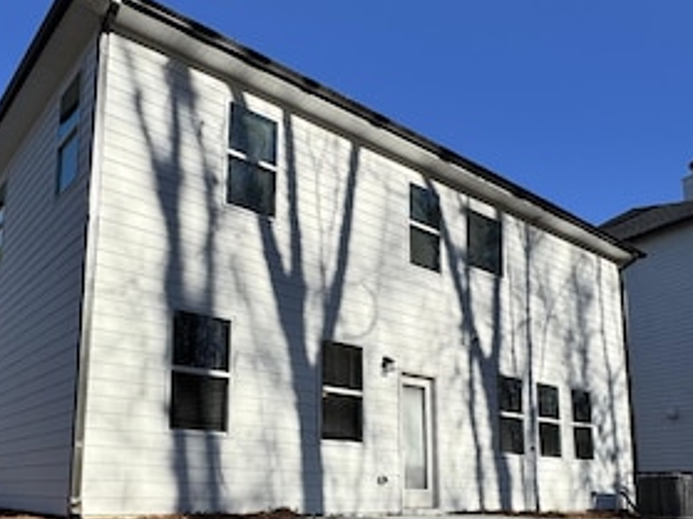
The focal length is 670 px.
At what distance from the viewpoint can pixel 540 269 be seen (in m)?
13.0

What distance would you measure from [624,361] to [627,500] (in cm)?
288

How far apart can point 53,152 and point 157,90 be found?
1772 mm

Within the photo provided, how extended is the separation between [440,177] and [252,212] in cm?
408

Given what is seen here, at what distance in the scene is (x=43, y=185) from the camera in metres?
8.83

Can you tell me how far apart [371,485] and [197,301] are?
3358mm

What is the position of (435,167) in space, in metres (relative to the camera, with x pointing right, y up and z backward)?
(1.36, 1.35, -11.30)

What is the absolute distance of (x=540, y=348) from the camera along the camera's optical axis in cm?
1228

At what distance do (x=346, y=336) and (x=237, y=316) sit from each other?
173 cm

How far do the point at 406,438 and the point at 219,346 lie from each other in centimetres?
332

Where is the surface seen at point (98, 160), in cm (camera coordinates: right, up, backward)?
(-268, 102, -729)

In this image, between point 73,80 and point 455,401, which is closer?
point 73,80

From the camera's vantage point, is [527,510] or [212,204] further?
[527,510]

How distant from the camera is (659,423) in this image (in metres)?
20.0

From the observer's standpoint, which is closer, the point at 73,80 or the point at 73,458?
the point at 73,458

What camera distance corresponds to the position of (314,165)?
9568 mm

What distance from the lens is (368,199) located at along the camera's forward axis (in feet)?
33.3

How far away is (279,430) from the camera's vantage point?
7.83 m

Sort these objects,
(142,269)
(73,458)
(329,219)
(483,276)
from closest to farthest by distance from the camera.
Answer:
(73,458) < (142,269) < (329,219) < (483,276)

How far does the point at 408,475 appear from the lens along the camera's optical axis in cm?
925

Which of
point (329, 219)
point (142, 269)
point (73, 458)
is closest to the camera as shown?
point (73, 458)

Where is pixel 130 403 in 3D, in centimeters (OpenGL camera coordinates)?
(-226, -150, -667)

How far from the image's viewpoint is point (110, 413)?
6498mm
